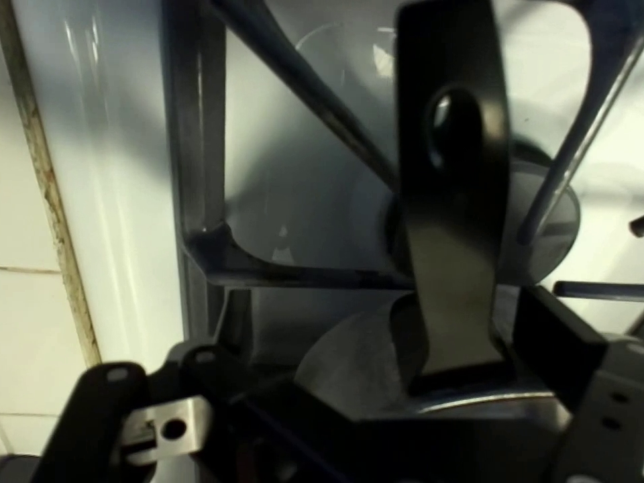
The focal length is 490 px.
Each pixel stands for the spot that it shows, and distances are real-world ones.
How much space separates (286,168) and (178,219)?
0.049 meters

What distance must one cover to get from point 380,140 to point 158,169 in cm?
8.9

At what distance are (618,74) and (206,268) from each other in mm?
149

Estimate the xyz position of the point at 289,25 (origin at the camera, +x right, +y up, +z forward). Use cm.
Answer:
(-1.1, 7.4, 16.9)

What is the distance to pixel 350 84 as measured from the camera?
0.187 metres

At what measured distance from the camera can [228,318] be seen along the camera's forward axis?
131 mm

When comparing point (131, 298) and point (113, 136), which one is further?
point (131, 298)

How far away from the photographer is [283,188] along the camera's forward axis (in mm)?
209

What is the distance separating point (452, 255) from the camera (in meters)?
0.114

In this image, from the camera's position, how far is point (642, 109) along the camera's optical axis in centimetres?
20.9

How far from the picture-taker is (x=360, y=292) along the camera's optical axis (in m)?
0.252

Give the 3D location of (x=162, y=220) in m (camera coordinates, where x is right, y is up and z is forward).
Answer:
(-0.066, 0.009, 0.199)

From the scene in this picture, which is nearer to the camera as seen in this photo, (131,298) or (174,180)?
(174,180)

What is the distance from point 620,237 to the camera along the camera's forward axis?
24.7 centimetres

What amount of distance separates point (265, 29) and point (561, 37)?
11.8 cm

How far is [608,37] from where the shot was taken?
14.6 centimetres

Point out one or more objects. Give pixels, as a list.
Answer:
- pot handle (451,228)

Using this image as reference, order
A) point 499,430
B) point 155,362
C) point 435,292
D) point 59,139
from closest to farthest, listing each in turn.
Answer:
point 499,430
point 435,292
point 59,139
point 155,362
